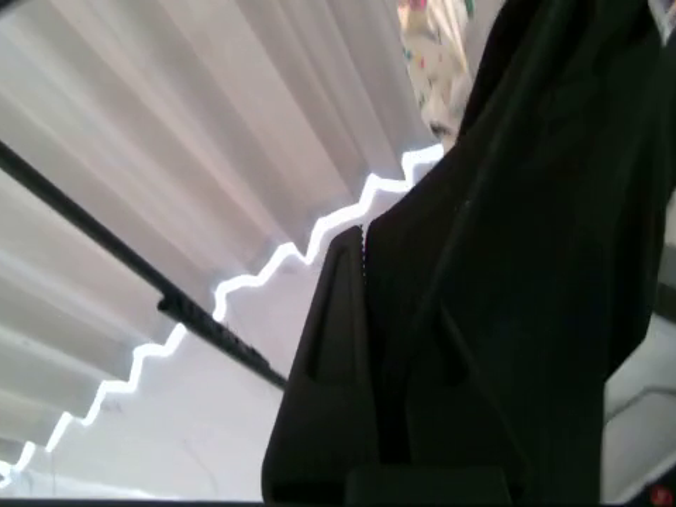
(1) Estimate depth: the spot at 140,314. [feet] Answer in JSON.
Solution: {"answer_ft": 4.8}
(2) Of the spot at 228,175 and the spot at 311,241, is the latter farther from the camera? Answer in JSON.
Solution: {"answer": true}
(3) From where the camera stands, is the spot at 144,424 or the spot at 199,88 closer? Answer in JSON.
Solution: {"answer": "spot at 199,88"}
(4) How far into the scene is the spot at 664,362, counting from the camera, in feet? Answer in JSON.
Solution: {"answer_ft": 3.3}
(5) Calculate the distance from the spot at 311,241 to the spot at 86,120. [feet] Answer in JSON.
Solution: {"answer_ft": 2.6}
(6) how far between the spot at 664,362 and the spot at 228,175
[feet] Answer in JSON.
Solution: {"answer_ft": 3.9}
